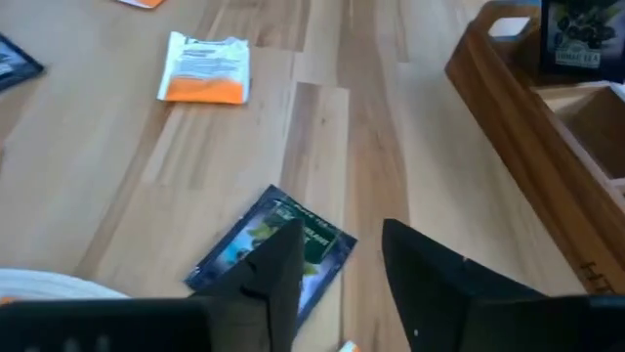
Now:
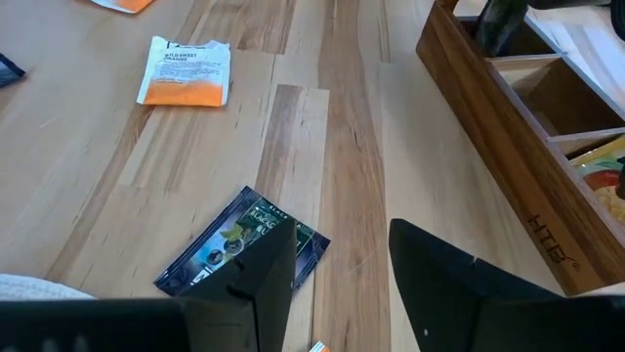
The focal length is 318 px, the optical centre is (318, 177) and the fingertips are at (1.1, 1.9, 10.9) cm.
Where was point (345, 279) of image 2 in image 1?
[372, 279]
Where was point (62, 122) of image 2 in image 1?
[83, 118]
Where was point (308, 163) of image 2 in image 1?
[330, 162]
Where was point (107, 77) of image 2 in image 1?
[127, 73]
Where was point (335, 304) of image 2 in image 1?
[363, 304]
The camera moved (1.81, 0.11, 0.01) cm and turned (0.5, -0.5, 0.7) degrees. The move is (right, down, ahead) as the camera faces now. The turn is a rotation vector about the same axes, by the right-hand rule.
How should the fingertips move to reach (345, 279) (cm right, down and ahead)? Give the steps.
Match in image 1: (372, 279)
Lens distortion: small
With the camera's turn undone = (372, 279) rotated by (-0.5, 0.5, -0.7) degrees = (376, 282)
Parallax in x = 376 - 345 = 31 px
Pixels from centre = 376 - 318 = 58 px
Depth = (focal length * move right - pixels from centre * move ahead) / parallax = (318 * 1.81 - 58 * 0.01) / 31 = (575.58 - 0.58) / 31 = 575 / 31 = 18.5 cm
Right of the camera = (x - centre x) * depth / focal length = (345 - 318) * 18.5 / 318 = 1.6 cm
Down from the camera = (y - centre y) * depth / focal length = (279 - 177) * 18.5 / 318 = 5.9 cm
From the fingertips = (right, down, depth) - fingertips = (1.6, 5.9, 18.5) - (1.1, 1.9, 10.9) = (0.5, 4.0, 7.6) cm
Would closing now pinch that exact spot? no
